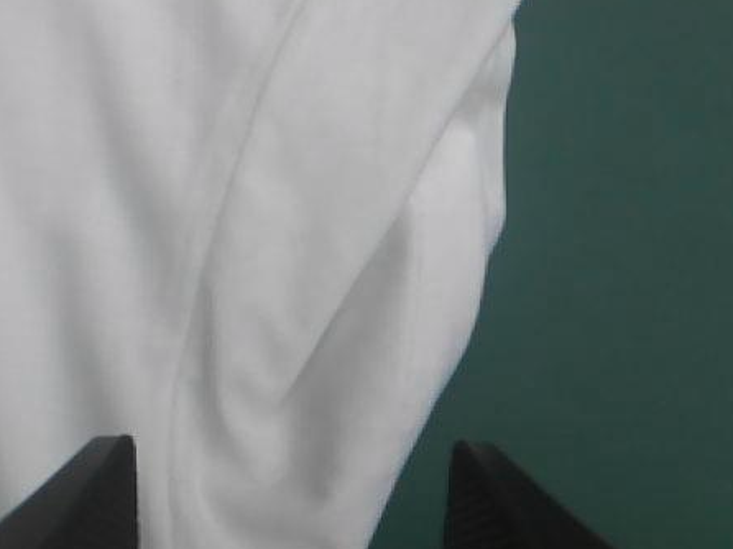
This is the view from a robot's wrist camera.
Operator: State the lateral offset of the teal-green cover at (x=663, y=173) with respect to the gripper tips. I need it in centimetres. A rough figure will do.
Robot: I'd say 10 cm to the right.
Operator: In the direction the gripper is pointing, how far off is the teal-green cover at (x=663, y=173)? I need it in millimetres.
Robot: 113 mm more.
